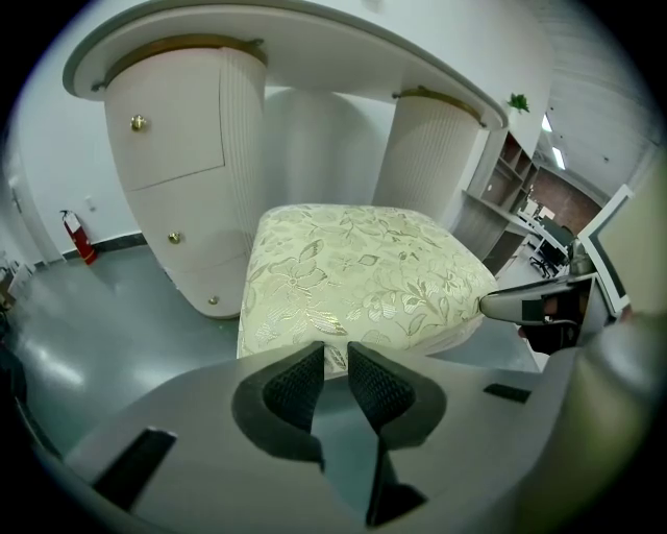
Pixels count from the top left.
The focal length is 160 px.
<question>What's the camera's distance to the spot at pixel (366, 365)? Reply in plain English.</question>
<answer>Estimated at 8.4 centimeters.</answer>
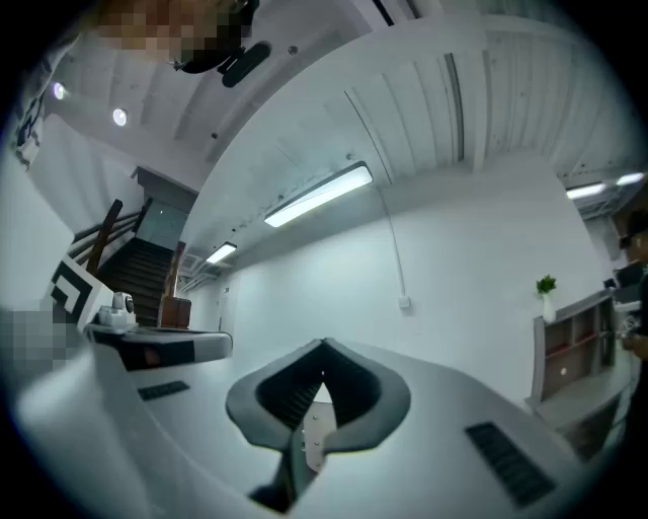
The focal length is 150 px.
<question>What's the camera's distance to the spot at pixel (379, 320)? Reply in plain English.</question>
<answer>Estimated at 122.1 centimeters.</answer>
